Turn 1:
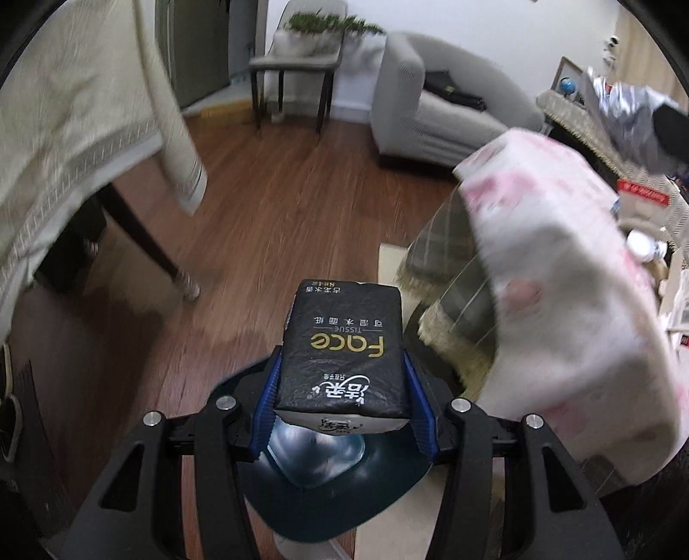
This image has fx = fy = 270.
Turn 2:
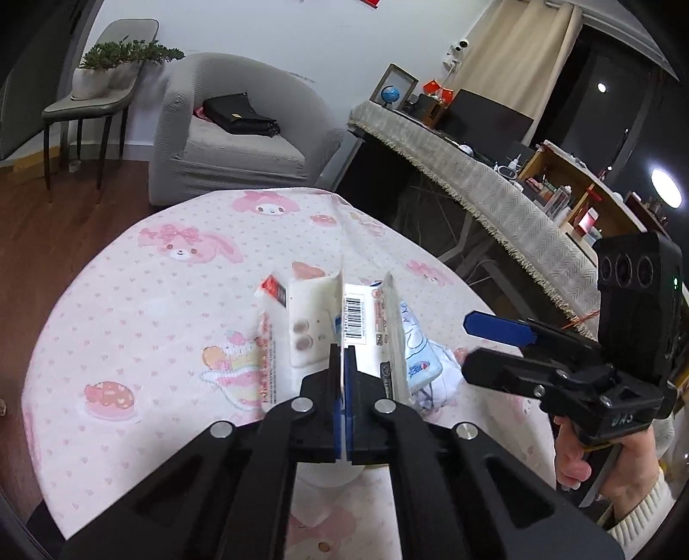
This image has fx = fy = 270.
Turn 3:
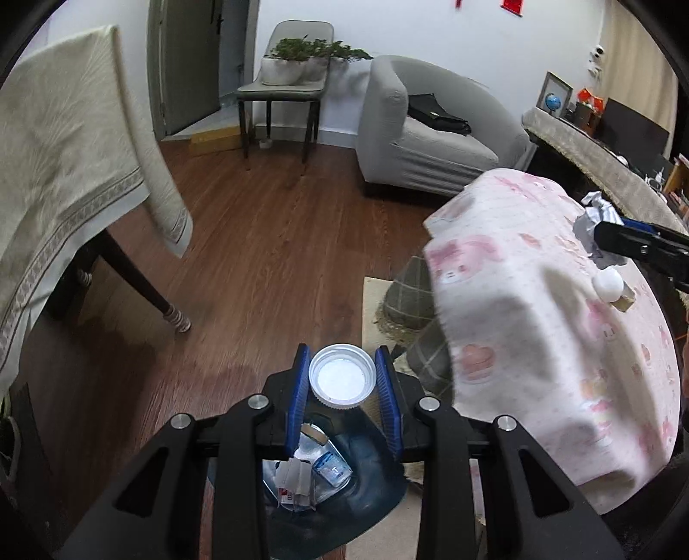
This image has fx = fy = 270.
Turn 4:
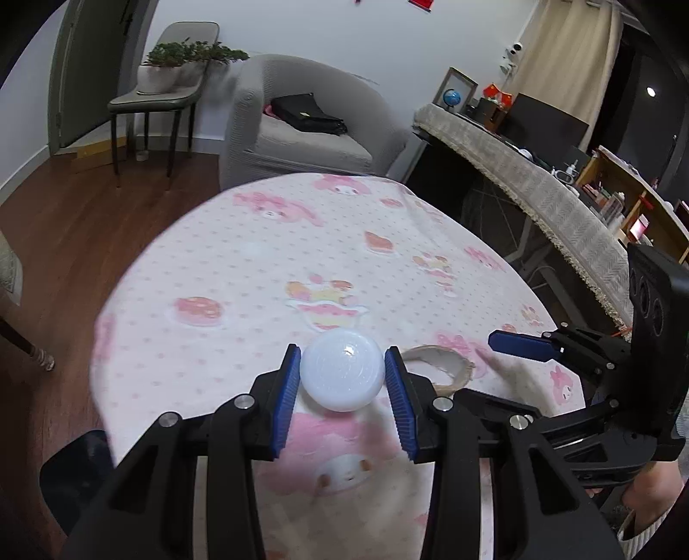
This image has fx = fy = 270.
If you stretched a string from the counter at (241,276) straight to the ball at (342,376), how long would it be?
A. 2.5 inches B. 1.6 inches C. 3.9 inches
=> C.
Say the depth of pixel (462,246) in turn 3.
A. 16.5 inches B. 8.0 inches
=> B.
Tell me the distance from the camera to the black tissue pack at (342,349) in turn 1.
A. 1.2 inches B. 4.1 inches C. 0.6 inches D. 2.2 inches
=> B.
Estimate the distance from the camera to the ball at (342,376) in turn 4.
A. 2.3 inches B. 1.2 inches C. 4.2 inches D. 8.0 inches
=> C.
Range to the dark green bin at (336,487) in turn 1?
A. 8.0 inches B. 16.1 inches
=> B.
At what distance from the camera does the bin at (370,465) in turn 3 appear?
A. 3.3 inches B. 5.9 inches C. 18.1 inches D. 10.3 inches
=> C.
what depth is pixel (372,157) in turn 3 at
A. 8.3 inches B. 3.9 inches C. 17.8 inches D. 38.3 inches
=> D.
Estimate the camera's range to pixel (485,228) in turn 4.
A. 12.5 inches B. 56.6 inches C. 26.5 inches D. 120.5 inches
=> B.
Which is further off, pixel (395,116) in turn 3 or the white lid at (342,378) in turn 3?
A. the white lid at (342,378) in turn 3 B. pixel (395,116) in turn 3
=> B.
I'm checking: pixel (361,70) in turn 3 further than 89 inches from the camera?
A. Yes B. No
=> B.
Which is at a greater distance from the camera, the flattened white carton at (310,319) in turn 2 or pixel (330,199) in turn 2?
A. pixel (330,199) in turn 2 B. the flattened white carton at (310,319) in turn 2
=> A.
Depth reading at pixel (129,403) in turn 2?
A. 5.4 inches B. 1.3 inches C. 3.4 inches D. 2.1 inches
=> C.
